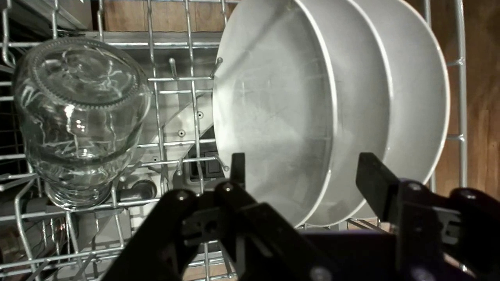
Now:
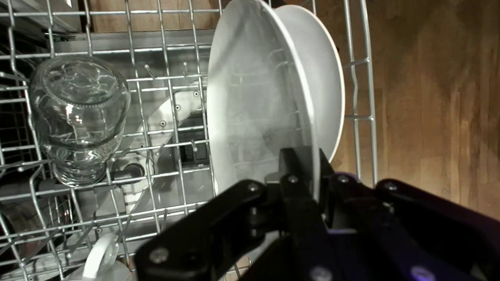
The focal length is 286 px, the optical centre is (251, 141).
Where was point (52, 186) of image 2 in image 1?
[42, 207]
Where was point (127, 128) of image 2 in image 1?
[141, 139]
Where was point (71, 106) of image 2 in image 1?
[71, 106]
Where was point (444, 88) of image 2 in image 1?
[471, 106]
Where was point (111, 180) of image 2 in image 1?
[117, 201]
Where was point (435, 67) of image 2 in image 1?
hidden
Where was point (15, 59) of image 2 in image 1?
[8, 48]
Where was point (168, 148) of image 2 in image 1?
[187, 164]
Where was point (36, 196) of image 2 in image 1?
[22, 220]
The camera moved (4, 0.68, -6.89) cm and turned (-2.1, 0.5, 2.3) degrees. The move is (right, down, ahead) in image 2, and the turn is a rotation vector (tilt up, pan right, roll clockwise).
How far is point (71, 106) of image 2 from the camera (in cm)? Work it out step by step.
Same point in image 1: (71, 106)
Lens distortion: small
Without the rotation = (71, 106) rotated by (2.1, -0.5, -2.3) degrees = (65, 102)
Shift in x = 65 − 71 = -6 px, too small to triangulate
Depth by eye ≈ 23.1 cm
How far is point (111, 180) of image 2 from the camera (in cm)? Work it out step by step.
Same point in image 1: (117, 201)
Lens distortion: small
Without the rotation = (117, 201) rotated by (2.1, -0.5, -2.3) degrees = (117, 196)
Shift in y = 196 − 180 = 16 px
Pixels from centre = 196 − 141 = 55 px
Depth = (focal length × move down − pixels from centre × move ahead) ÷ shift = (286 × 0.68 − 55 × (-6.89)) ÷ 16 = (194.48 − (-378.95)) ÷ 16 = 573.43 ÷ 16 = 35.8 cm
